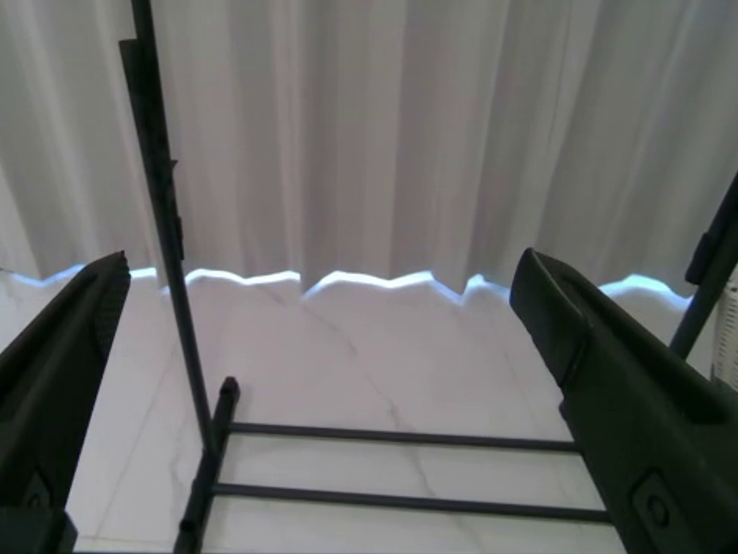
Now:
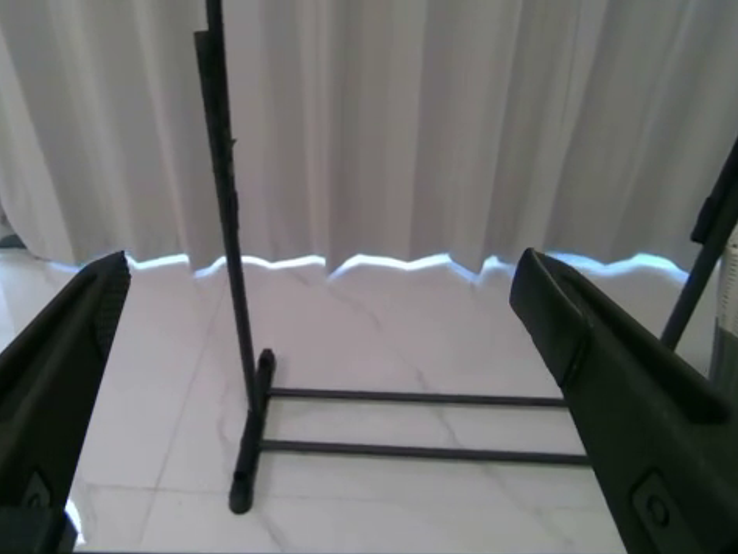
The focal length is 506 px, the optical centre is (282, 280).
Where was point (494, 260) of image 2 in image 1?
[479, 279]
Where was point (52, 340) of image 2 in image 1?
on the gripper
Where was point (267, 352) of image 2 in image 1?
[229, 380]
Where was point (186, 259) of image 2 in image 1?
[153, 272]
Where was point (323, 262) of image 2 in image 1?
[298, 278]
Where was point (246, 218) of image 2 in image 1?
[219, 229]
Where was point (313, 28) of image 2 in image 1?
[285, 32]
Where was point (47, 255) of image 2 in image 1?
[9, 267]
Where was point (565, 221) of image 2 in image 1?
[554, 240]
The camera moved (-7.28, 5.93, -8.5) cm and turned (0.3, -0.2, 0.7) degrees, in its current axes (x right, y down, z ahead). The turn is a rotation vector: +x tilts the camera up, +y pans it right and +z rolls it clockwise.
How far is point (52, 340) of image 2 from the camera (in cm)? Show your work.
Match in image 1: it moves with the camera, so can't triangulate
Estimated depth ~ 16.3 cm
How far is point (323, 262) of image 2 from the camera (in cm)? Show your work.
Match in image 1: (298, 278)
Lens distortion: small
Corrected for the turn = (298, 278) rotated by (-0.3, 0.2, -0.7) degrees = (300, 280)
Parallax in x = 300 - 323 = -23 px
Pixels from centre = 300 - 282 = 18 px
Depth = (focal length * move right - pixels from centre * move ahead) / parallax = (506 * (-7.28) - 18 * (-8.5)) / (-23) = (-3683.68 - (-153)) / (-23) = -3530.68 / (-23) = 153.5 cm
